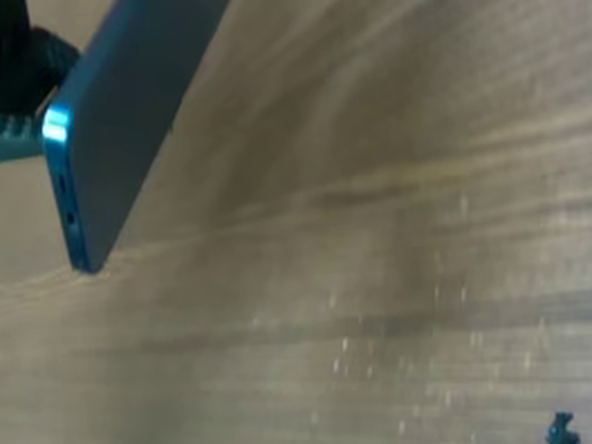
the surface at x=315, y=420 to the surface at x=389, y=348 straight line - 5.3 cm.
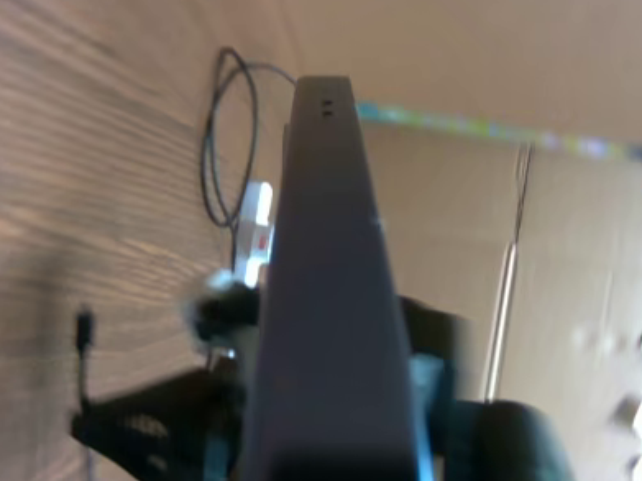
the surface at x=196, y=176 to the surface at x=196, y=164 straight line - 1.2 cm.
